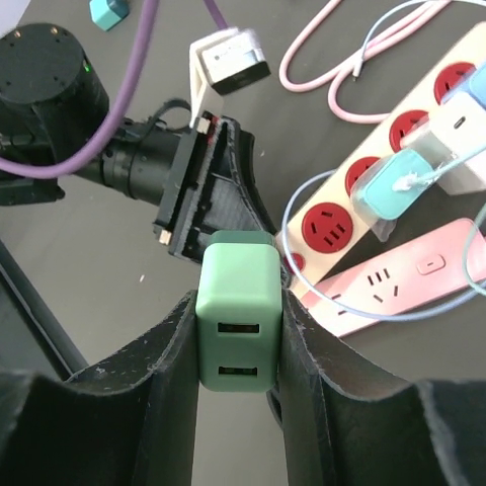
* **estimated width of the green two-port USB plug near [239, 314]:** 2.6 centimeters
* **est. distance the white adapter near [477, 160] to the green two-port USB plug near [239, 314]:** 19.0 centimeters
* **length of the green two-port USB plug near [239, 314]:** 5.6 centimeters
